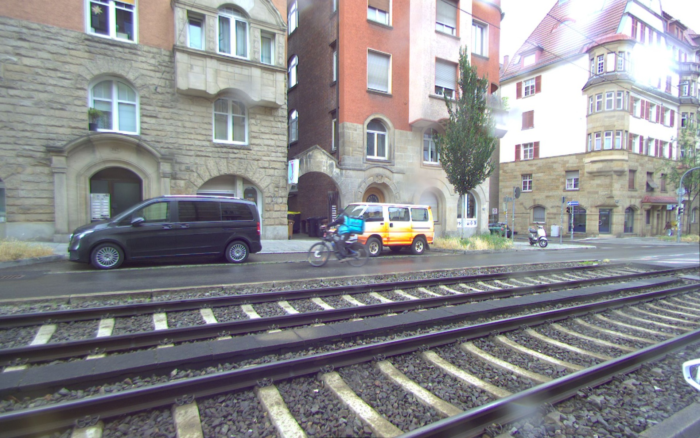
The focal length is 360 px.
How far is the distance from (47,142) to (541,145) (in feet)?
128

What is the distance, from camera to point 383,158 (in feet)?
62.6

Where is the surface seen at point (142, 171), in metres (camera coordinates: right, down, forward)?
(-7.87, -1.80, 13.46)

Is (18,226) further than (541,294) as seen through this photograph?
Yes

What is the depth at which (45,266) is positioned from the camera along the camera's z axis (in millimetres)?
8827

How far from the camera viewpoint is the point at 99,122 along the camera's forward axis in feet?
43.3

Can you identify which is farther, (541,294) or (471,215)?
(471,215)

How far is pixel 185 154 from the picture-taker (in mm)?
14142

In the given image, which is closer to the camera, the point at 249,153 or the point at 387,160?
the point at 249,153

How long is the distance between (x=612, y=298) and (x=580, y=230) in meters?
31.6

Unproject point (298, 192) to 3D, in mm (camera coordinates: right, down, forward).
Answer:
(-3391, -1747, 22636)

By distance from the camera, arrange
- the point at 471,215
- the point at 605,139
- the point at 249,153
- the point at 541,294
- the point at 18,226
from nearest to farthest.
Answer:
1. the point at 541,294
2. the point at 18,226
3. the point at 249,153
4. the point at 471,215
5. the point at 605,139

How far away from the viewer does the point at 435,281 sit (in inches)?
338

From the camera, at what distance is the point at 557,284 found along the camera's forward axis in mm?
8540

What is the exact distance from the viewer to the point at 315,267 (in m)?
10.1

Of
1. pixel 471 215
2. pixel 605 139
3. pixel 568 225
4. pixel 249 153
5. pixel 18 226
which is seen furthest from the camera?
pixel 568 225

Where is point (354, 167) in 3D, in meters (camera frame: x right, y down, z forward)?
(0.11, -2.62, 18.21)

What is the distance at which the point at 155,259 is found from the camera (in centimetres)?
992

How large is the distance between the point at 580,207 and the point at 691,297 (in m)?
29.9

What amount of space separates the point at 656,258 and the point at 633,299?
8082mm

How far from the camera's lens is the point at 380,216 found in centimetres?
1341

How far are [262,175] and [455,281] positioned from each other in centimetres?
1010

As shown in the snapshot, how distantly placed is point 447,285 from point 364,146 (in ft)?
37.5
